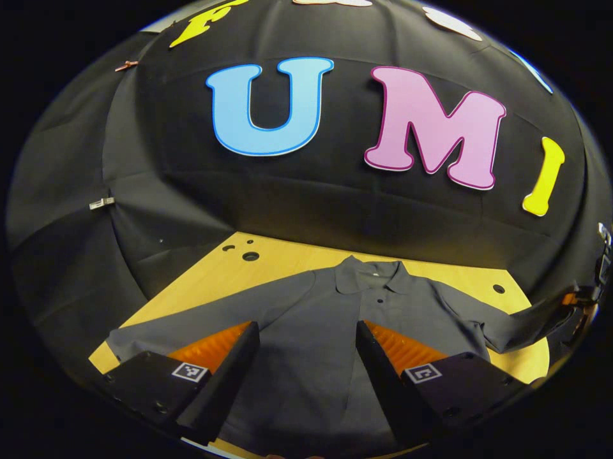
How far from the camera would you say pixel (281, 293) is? 0.471m.
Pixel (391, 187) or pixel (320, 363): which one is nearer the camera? Pixel (320, 363).
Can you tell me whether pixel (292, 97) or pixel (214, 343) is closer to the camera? Pixel (214, 343).
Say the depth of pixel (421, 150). 0.376m.
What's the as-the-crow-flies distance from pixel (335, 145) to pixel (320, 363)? 0.517m.
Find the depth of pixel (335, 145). 0.435m.
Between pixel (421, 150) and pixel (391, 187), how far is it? 0.130m.
